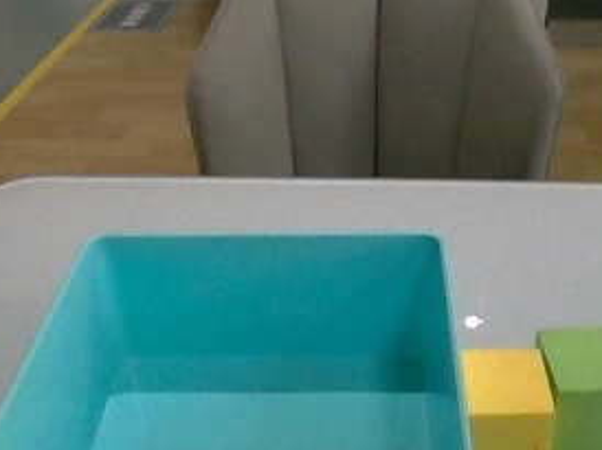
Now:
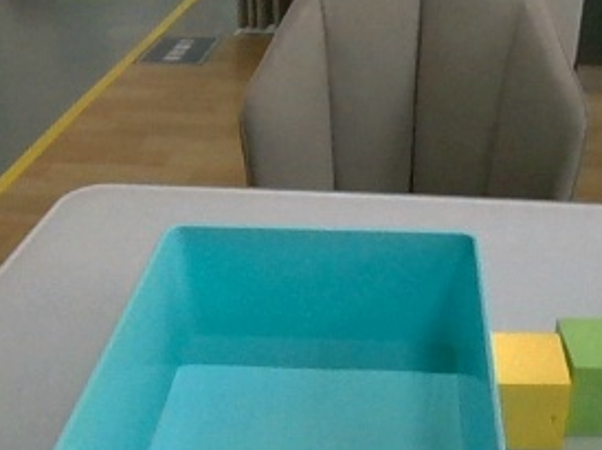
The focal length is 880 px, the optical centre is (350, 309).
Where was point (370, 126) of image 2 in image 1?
[327, 101]
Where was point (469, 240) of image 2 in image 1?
[433, 241]
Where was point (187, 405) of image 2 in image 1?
[120, 441]
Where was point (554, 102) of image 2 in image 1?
[528, 70]
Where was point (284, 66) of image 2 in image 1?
[230, 39]
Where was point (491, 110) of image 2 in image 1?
[458, 81]
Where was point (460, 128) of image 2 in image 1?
[426, 101]
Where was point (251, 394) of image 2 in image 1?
[193, 425]
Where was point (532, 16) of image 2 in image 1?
out of view
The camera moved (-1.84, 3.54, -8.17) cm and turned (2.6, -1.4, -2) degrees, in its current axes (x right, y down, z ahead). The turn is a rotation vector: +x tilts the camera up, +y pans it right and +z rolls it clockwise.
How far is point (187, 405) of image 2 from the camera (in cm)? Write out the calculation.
Same point in image 1: (120, 441)
Lens distortion: small
Corrected for the turn = (120, 441) rotated by (-2.6, 1.4, 2) degrees = (136, 473)
Shift in y = 473 − 405 = 68 px
Pixels from centre = 473 − 309 = 164 px
Depth = (focal length × move down − pixels from centre × move ahead) ÷ shift = (880 × 3.54 − 164 × (-8.17)) ÷ 68 = (3115.2 − (-1339.88)) ÷ 68 = 4455.08 ÷ 68 = 65.5 cm
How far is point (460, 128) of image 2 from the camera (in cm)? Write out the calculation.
Same point in image 1: (426, 101)
Lens distortion: small
Corrected for the turn = (426, 101) rotated by (-2.6, 1.4, 2) degrees = (453, 145)
Shift in y = 145 − 128 = 17 px
Pixels from centre = 145 − 309 = -164 px
Depth = (focal length × move down − pixels from centre × move ahead) ÷ shift = (880 × 3.54 − (-164) × (-8.17)) ÷ 17 = (3115.2 − 1339.88) ÷ 17 = 1775.32 ÷ 17 = 104.4 cm
